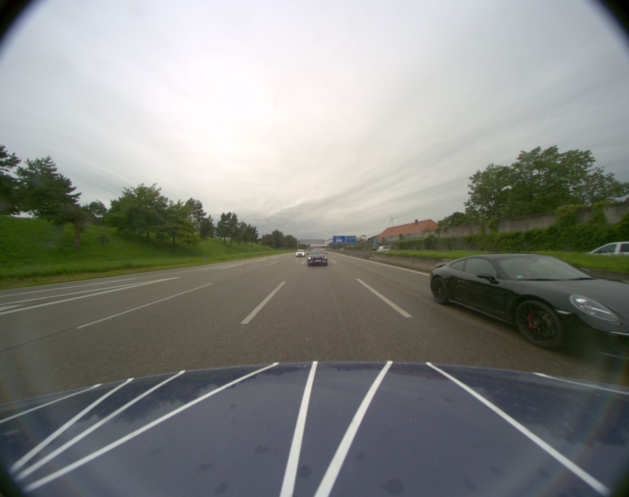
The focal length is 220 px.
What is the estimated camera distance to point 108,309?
6.85 metres

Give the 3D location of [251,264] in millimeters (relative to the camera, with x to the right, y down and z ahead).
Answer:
(-7160, 1557, 24760)

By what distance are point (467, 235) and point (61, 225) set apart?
59.5 meters

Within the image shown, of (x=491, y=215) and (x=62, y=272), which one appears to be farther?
(x=491, y=215)

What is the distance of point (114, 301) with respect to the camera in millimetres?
7893

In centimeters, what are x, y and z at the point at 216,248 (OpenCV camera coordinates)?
(-2553, -72, 5677)

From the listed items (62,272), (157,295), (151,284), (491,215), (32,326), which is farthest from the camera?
(491,215)

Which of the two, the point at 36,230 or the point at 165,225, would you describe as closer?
the point at 36,230

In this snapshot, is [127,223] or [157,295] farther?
[127,223]

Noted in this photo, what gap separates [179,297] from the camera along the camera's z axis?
27.1 feet

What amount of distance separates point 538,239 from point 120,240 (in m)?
58.3

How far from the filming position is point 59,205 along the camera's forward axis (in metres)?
21.8

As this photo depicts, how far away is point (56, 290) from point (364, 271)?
16.8m

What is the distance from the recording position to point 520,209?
33507 mm

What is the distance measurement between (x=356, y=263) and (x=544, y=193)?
3301 centimetres

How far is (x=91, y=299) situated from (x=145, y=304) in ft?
10.1

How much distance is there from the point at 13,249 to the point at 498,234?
2314 inches

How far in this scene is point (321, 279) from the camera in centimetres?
1163

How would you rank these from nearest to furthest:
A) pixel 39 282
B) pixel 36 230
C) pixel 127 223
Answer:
1. pixel 39 282
2. pixel 36 230
3. pixel 127 223

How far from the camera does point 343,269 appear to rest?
15924 mm

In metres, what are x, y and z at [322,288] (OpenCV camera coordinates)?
(0.28, 1.57, 9.11)

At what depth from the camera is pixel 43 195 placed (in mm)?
22163

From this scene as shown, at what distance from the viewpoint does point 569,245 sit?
2625cm
